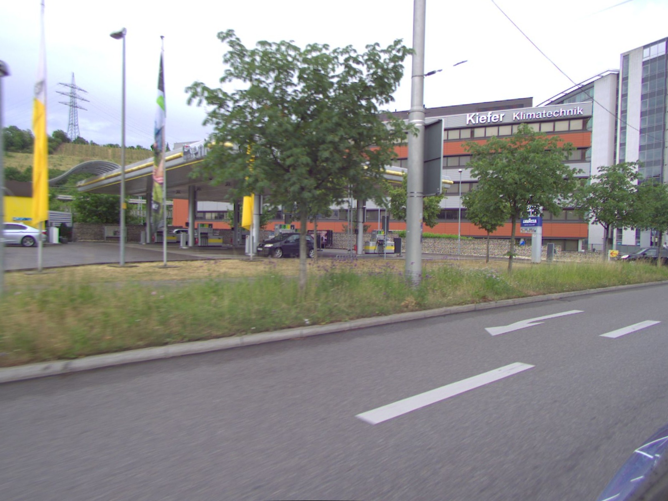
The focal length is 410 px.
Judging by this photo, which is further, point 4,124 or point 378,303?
point 378,303

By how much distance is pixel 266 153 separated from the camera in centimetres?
838

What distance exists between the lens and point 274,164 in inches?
325

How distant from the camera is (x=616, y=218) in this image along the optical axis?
2010 centimetres

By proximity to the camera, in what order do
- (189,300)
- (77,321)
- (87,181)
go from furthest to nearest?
(87,181)
(189,300)
(77,321)

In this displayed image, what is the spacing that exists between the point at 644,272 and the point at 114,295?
2419cm

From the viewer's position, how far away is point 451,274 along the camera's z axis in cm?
1270

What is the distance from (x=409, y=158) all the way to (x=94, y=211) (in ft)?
129

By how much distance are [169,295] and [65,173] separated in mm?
28169

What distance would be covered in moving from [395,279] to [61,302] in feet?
26.8

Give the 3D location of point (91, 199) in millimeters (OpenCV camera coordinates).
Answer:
(-24601, -4999, 40954)

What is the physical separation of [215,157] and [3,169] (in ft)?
13.5

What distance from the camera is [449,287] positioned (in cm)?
1150

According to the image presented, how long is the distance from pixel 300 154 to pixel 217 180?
6.44 ft

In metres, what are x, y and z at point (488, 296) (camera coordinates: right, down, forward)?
(4.20, 1.20, 11.49)

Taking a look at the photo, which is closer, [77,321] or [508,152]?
[77,321]

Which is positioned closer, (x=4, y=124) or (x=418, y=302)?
(x=4, y=124)

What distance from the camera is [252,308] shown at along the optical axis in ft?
24.9

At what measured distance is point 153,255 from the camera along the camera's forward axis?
20.4 meters

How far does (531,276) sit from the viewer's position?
15790 mm

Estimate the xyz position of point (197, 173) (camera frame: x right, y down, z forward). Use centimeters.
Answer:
(-330, -180, 987)

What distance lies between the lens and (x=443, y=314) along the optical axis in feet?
32.0

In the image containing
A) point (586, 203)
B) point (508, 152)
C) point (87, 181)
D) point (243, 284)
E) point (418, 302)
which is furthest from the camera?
point (87, 181)
